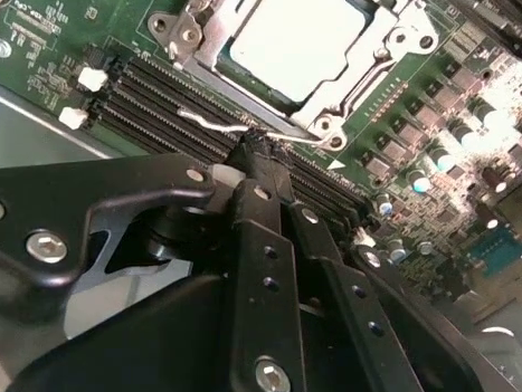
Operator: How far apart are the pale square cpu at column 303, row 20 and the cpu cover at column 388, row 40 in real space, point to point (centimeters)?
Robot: It's about 3.5cm.
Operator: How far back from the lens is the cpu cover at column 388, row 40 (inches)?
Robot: The depth is 7.0in.
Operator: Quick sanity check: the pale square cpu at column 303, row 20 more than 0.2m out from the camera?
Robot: No.
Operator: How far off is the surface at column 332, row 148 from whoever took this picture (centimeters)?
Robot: Estimated at 20.9cm.
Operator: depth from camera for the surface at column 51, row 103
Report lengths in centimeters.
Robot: It's roughly 19.4cm from the lens.
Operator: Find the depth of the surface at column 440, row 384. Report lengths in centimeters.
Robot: Around 9.5cm.
